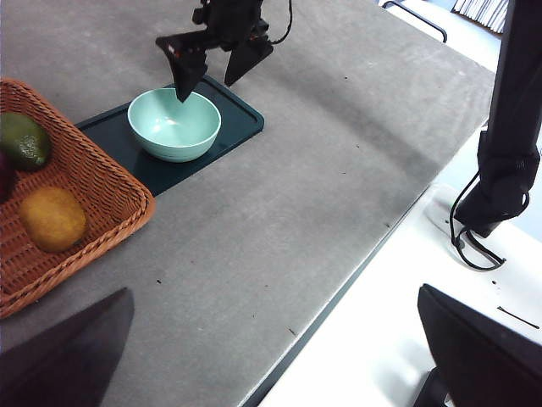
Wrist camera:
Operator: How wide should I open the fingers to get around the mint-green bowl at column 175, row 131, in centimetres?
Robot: Around 11.6 centimetres across.
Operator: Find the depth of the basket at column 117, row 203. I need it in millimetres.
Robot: I'd estimate 445 millimetres.
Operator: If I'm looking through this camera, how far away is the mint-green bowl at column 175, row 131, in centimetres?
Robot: Roughly 57.1 centimetres.
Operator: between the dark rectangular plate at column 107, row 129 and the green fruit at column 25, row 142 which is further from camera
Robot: The dark rectangular plate is further.
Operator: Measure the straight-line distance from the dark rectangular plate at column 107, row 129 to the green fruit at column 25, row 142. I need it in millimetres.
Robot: approx 127 millimetres
